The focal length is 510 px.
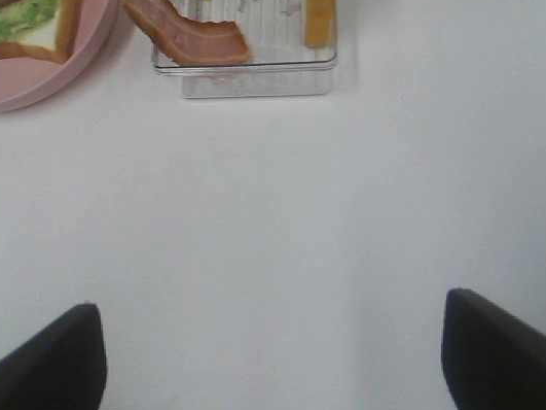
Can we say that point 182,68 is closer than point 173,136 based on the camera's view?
Yes

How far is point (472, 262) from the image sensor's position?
34.6cm

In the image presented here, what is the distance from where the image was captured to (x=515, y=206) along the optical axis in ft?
1.16

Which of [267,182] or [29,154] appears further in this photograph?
[29,154]

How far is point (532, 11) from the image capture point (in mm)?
400

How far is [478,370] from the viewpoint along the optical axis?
0.342ft

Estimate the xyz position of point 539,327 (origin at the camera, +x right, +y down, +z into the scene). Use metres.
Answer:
(0.167, 0.076, 0.329)

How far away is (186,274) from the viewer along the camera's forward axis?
366mm

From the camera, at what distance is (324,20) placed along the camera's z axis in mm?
367

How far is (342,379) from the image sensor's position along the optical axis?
0.33 metres

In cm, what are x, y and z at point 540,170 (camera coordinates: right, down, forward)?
(18.4, -2.4, 36.0)

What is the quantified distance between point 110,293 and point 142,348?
0.153 ft

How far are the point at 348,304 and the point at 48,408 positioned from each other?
271mm

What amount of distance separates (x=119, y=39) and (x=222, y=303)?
0.24 m

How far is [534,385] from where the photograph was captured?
8.6cm

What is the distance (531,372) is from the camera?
8.6 cm

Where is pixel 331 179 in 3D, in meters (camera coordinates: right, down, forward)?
(0.043, -0.018, 0.376)

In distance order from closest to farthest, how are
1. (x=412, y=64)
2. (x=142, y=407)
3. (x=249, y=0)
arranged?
(x=142, y=407) < (x=412, y=64) < (x=249, y=0)

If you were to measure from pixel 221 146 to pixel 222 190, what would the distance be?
0.04m

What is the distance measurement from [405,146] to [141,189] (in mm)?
200

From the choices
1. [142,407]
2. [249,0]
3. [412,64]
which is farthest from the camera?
[249,0]

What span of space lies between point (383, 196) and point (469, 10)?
6.64 inches

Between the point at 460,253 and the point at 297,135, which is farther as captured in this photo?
the point at 297,135
